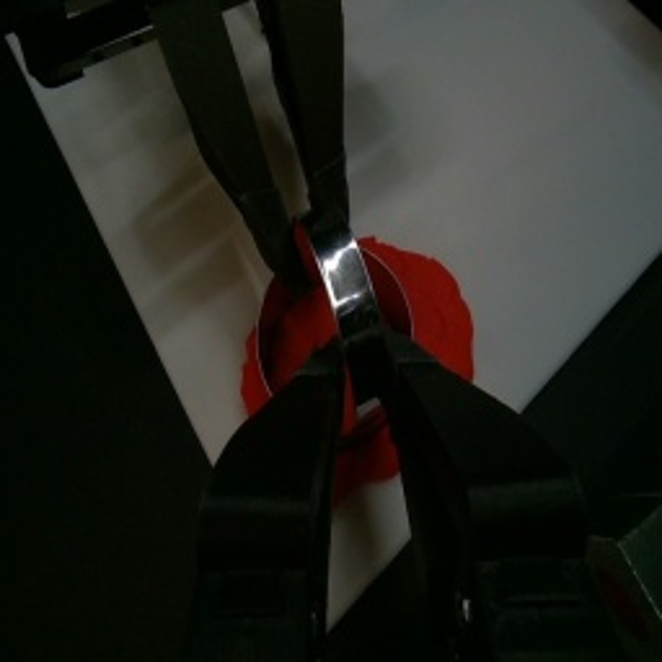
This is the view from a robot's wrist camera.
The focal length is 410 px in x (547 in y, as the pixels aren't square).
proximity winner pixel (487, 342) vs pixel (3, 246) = pixel (487, 342)
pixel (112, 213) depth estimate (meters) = 0.20
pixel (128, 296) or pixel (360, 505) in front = pixel (360, 505)
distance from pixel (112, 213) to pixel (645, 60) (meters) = 0.26
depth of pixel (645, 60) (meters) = 0.19
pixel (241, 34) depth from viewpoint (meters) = 0.22
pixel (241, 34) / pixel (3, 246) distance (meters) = 0.15
